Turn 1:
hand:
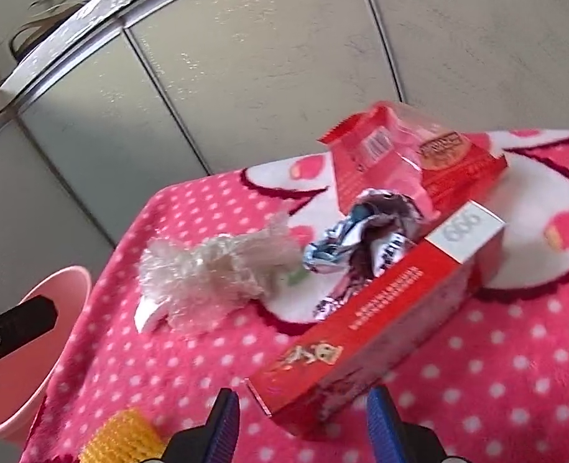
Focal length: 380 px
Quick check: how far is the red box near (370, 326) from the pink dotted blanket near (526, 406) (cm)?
8 centimeters.
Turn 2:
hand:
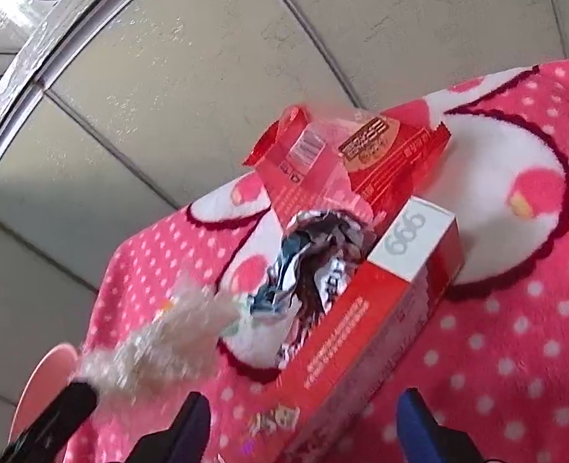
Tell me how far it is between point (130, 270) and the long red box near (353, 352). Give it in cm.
28 centimeters.
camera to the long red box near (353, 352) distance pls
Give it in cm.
13 centimeters.
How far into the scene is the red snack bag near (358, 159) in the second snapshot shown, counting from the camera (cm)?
18 centimeters.
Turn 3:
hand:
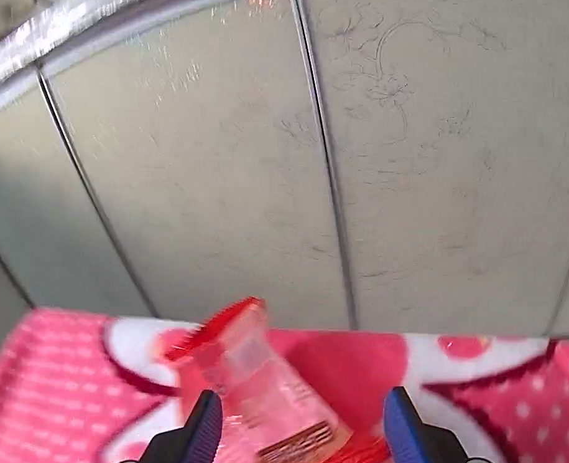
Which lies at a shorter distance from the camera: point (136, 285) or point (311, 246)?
Point (311, 246).
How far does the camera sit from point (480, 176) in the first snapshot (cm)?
20 centimeters.
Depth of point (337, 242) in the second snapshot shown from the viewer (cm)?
17 centimeters.
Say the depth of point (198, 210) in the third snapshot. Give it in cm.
59 centimeters.
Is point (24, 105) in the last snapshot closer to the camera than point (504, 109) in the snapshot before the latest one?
No.
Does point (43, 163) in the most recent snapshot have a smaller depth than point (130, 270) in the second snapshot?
No.
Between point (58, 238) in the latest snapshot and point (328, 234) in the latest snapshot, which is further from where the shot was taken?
Point (58, 238) in the latest snapshot.
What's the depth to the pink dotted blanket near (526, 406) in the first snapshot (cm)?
13 centimeters.
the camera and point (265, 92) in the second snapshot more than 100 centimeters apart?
No.
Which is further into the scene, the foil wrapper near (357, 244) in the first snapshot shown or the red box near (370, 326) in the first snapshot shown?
The foil wrapper.
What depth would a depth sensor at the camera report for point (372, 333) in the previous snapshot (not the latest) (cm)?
13 centimeters.
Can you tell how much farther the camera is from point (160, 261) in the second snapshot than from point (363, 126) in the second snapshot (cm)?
15 centimeters.
